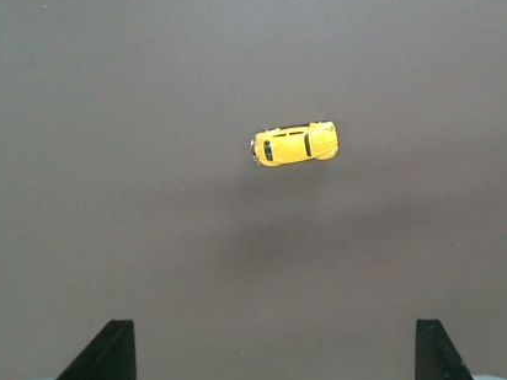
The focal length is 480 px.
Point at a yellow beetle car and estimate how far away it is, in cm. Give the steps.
Pixel: (279, 146)
Edges: (251, 149), (338, 138)
Span in pixels = √((338 - 251)² + (149 - 138)²) = 88 px
True span ≈ 11.0 cm
Distance from the camera = focal length × true span / span in pixels = 480 × 11.0 / 88 = 60.0 cm
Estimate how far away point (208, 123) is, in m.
0.617
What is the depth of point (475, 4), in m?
0.585
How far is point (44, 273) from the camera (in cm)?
66.0
